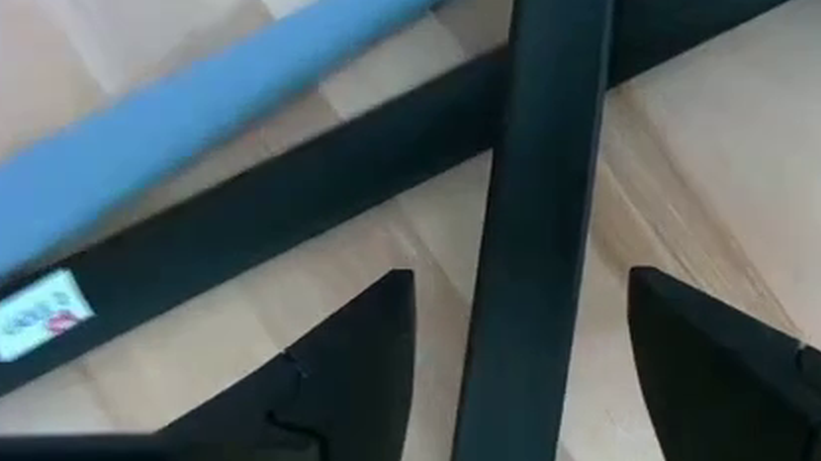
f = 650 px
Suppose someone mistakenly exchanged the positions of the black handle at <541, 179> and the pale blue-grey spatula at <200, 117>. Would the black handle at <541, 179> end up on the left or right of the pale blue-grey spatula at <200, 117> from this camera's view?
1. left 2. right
1.
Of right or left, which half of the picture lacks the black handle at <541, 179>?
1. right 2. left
2.
